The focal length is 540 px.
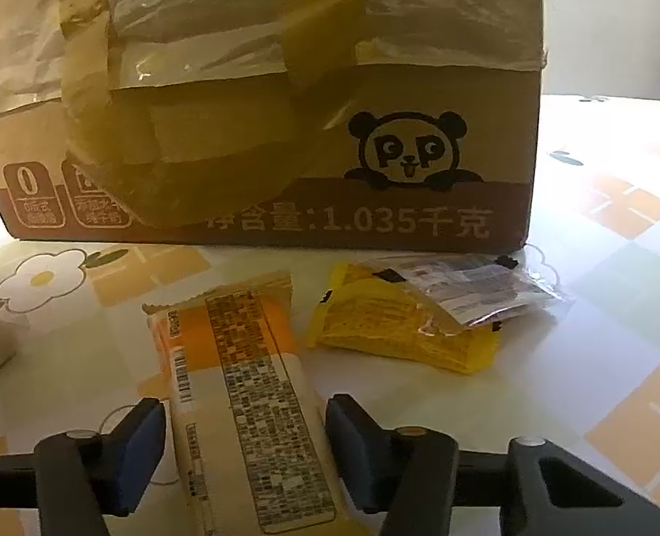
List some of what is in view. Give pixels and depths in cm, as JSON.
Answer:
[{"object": "long orange snack packet", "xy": [247, 376], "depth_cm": 13.3}, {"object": "tall cardboard box", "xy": [247, 49], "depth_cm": 19.0}, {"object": "yellow packet", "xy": [400, 325], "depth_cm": 18.3}]

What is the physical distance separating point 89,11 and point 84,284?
13.2 centimetres

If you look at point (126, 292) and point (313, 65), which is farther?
point (126, 292)

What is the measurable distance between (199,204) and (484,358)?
0.415 ft

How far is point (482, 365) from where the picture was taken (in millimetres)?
178

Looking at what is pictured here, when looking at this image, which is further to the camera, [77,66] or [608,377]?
[77,66]

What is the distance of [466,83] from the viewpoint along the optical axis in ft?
0.625

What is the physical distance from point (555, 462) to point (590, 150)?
11.17 inches

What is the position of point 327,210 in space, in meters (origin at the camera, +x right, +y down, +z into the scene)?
(-0.001, -0.025, 0.236)

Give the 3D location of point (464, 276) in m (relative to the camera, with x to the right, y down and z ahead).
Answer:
(0.051, 0.003, 0.202)

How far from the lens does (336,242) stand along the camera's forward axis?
24.5 centimetres

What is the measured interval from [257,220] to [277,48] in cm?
8.4

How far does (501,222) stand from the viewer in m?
0.222

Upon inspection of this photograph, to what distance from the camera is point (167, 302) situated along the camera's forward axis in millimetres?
230

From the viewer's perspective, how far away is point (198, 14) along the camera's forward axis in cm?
18.9

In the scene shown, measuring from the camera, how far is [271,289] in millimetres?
161

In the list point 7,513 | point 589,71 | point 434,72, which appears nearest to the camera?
point 7,513

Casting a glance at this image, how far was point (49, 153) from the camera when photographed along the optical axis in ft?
0.807
